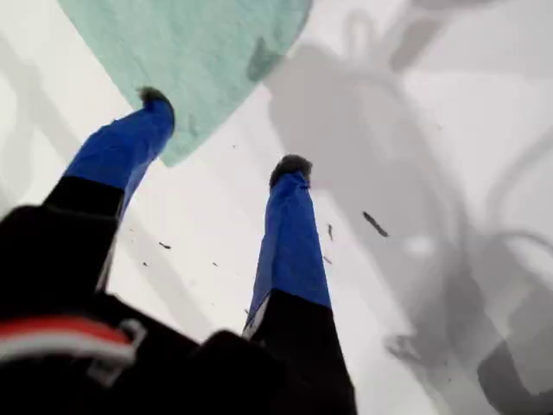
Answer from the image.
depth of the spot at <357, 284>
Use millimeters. The spot at <357, 284> appears at a camera distance of 259 mm.
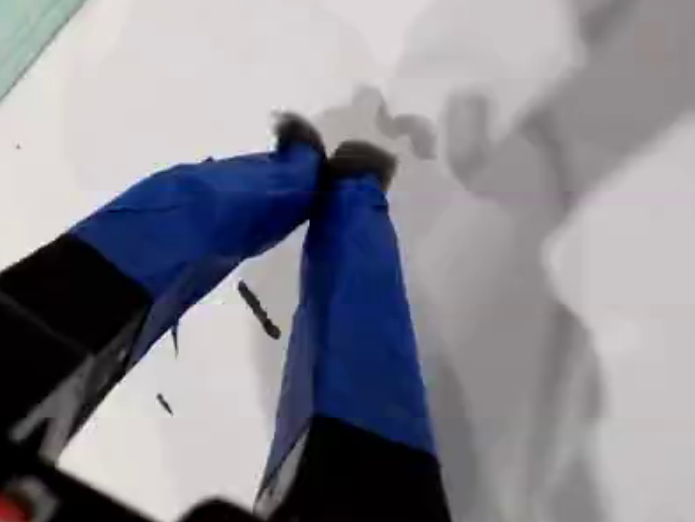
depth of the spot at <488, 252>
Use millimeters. The spot at <488, 252> appears at a camera distance of 198 mm.
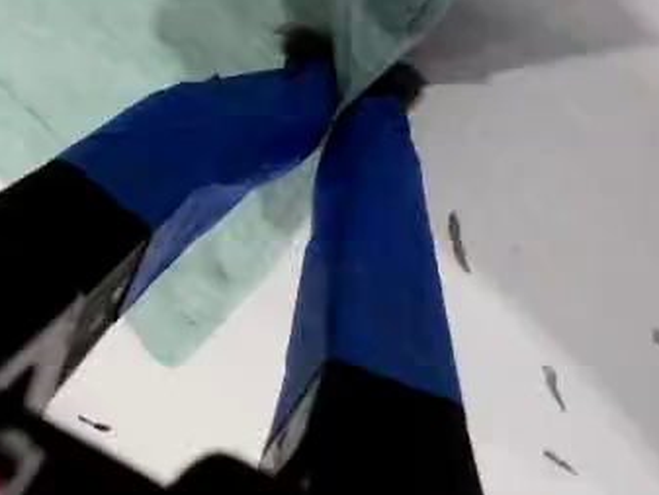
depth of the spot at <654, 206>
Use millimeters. The spot at <654, 206> appears at a camera distance of 172 mm.
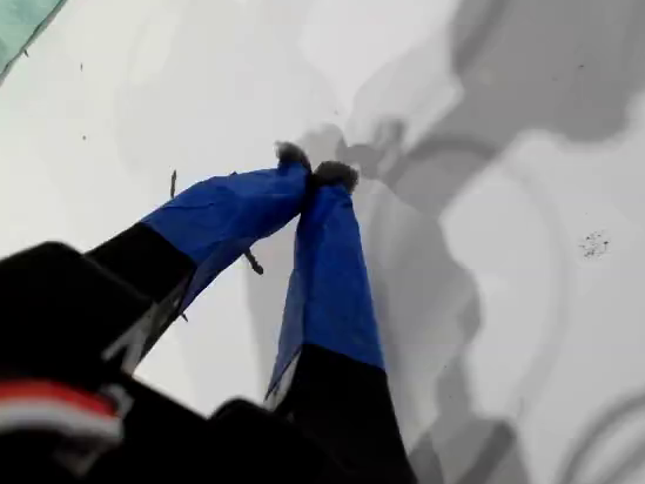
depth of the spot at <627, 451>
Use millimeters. The spot at <627, 451> appears at a camera distance of 180 mm.
